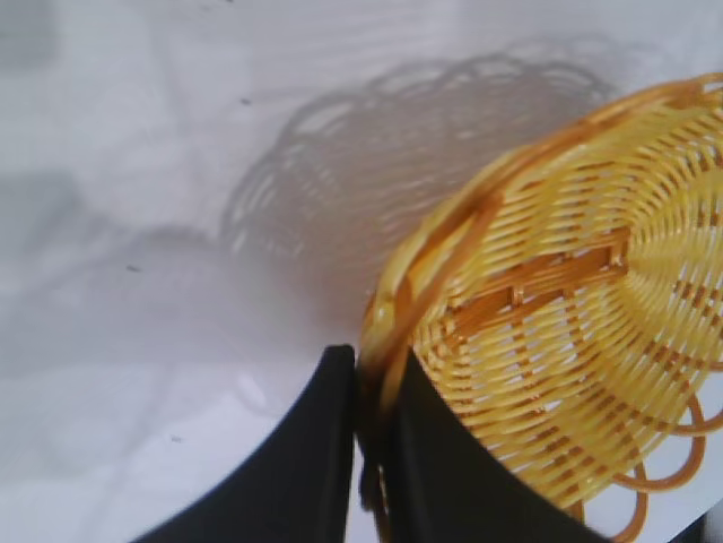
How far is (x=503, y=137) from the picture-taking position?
205 millimetres

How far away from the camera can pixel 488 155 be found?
20.4cm

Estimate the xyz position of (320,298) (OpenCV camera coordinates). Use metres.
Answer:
(-0.015, 0.013, 0.183)

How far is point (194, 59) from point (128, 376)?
0.084 metres

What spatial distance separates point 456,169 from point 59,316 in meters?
0.127

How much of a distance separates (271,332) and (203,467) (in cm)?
4.5

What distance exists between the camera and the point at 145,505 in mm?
169

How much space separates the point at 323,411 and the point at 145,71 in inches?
3.75

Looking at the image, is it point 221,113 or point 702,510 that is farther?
point 702,510

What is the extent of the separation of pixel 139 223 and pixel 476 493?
11.1 centimetres

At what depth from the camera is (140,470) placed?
0.166 meters

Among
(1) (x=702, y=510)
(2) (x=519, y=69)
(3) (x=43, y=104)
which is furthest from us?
(1) (x=702, y=510)

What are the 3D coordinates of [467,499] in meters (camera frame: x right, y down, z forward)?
(0.012, 0.029, 0.069)

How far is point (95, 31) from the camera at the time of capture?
13.2cm

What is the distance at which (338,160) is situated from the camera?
6.84 inches

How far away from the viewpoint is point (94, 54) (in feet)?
0.438

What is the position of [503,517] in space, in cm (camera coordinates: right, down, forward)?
(1.5, 2.9, 6.5)

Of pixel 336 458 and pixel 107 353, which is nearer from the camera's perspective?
pixel 336 458

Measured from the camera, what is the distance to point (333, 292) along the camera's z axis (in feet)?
0.608

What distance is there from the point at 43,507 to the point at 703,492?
39.7 centimetres

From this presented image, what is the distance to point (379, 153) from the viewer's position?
0.592 feet

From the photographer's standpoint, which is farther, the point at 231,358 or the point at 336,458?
the point at 231,358

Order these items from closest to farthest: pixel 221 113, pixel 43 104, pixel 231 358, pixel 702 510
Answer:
pixel 43 104 → pixel 221 113 → pixel 231 358 → pixel 702 510
